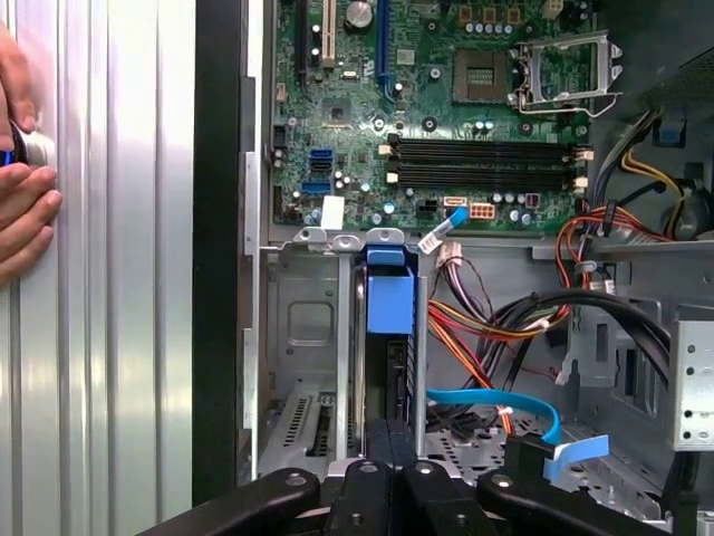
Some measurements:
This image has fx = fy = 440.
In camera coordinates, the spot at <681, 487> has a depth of 21.7 centimetres.
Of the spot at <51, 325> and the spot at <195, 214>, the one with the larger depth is the spot at <51, 325>.
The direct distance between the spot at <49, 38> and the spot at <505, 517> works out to 44.5 centimetres.
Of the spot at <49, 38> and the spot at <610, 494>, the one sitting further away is the spot at <49, 38>.
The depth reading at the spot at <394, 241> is 20.0 centimetres.
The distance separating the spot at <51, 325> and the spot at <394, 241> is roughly 31.5 centimetres.
